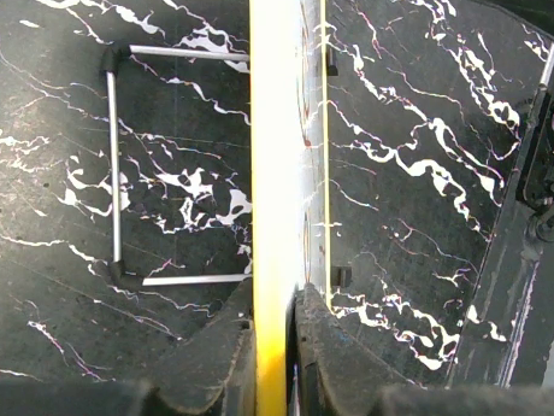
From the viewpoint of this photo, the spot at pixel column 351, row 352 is 9 centimeters away.
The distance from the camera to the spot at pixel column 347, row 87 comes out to 43 centimeters.
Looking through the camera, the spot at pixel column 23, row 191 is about 31 centimeters away.
